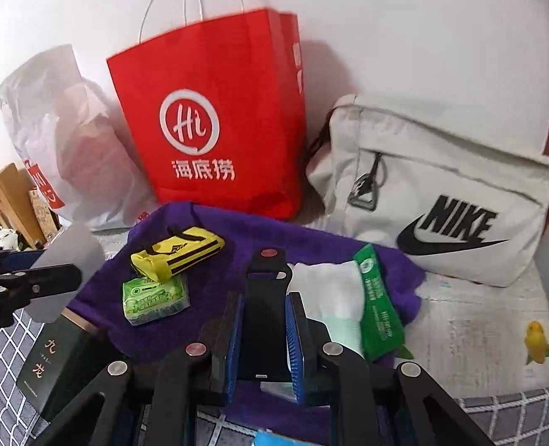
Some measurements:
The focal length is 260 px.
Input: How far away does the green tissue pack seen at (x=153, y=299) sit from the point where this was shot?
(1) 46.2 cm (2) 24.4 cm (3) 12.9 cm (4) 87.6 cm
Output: 2
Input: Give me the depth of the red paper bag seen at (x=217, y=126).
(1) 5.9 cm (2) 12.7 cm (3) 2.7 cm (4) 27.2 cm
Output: 4
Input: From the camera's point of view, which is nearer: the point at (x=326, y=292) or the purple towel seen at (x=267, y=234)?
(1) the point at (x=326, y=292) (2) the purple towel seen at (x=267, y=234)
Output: 1
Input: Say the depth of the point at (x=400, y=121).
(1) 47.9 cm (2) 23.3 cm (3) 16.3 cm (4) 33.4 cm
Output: 2
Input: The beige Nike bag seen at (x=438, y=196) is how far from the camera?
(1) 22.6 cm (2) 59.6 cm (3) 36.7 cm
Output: 1
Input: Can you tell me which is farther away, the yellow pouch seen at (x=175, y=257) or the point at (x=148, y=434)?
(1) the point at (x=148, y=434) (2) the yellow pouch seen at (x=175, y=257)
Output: 2
